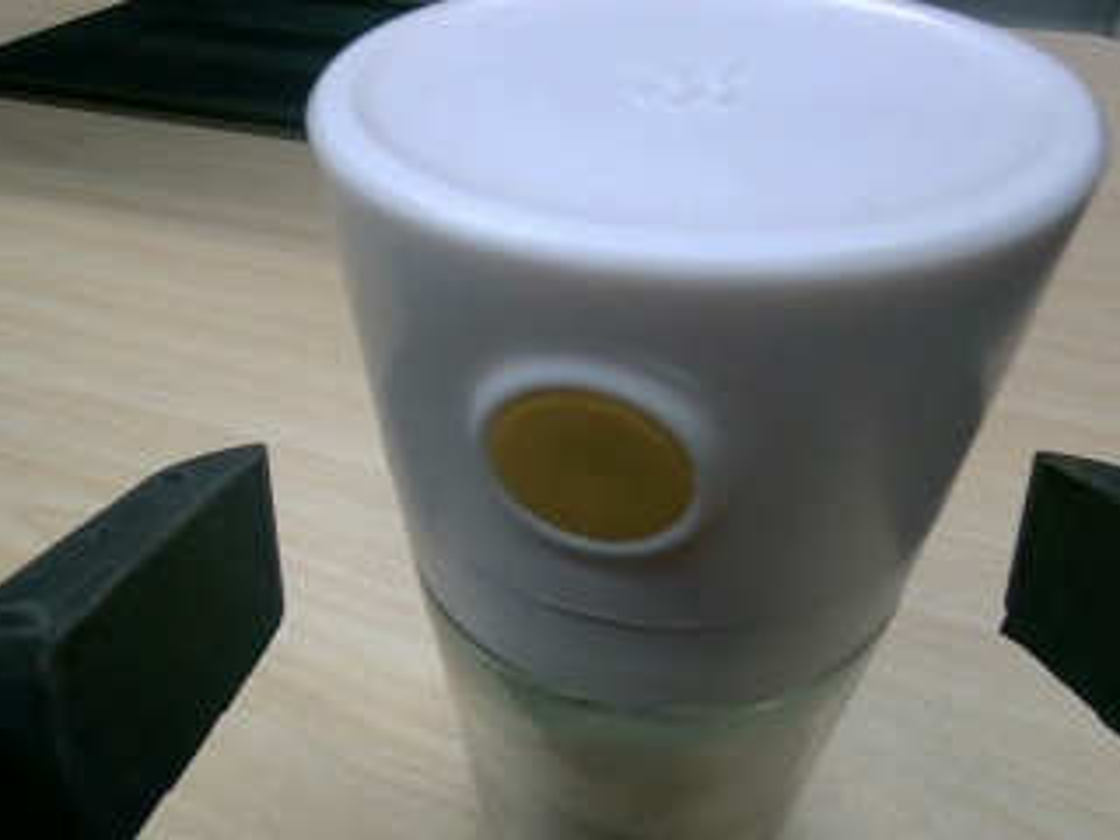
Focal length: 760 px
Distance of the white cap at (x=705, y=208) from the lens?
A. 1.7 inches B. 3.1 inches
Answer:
A.
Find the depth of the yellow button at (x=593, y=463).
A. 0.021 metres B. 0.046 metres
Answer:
B.
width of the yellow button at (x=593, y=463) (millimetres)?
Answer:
13 millimetres.
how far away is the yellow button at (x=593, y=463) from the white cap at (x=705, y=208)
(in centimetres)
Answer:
1.6 centimetres.
